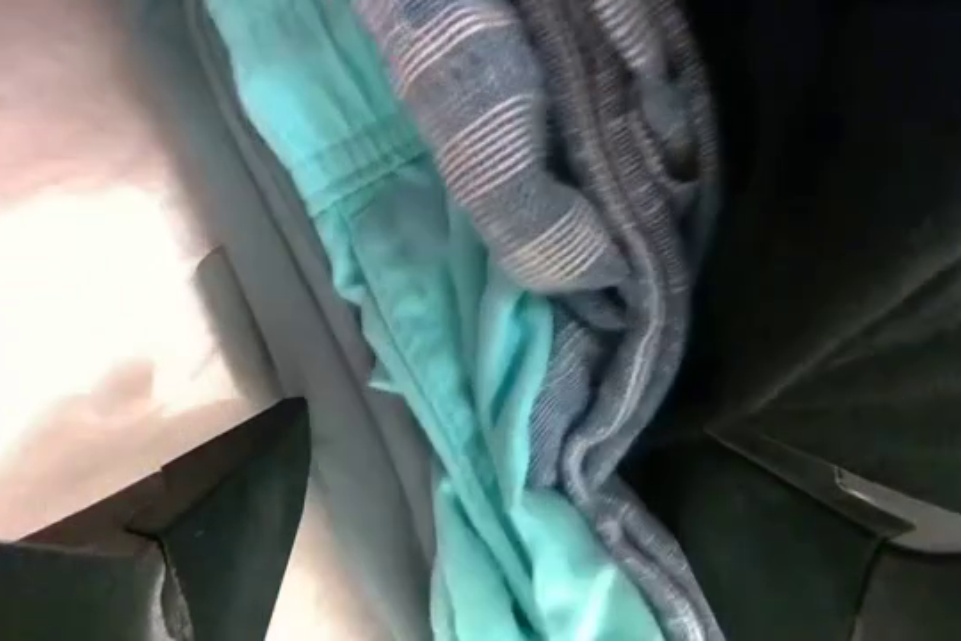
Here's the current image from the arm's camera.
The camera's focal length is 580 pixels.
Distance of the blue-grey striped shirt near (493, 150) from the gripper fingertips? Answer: I estimate 2.1 in.
